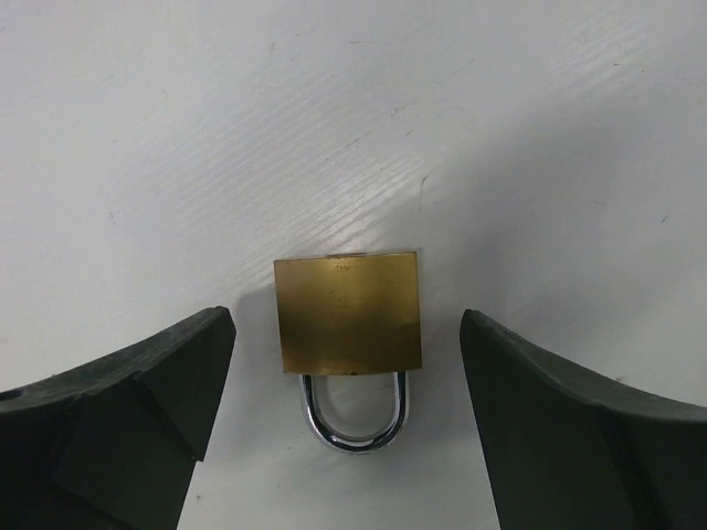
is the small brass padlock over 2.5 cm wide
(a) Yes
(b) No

a

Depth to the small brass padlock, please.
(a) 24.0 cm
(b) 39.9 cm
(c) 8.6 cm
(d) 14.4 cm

d

